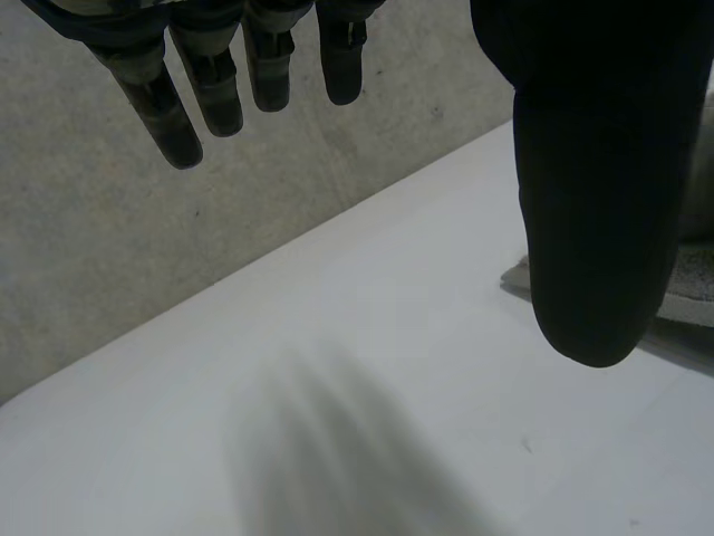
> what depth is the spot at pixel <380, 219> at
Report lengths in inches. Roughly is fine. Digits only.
24
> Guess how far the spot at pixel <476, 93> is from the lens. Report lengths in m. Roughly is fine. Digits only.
0.76
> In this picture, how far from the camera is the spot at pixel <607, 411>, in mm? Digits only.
226
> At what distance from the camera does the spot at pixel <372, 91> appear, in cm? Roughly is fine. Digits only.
68
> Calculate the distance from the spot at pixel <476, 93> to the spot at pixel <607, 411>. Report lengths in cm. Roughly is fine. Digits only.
66
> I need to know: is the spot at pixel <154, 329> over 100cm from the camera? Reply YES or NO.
NO.
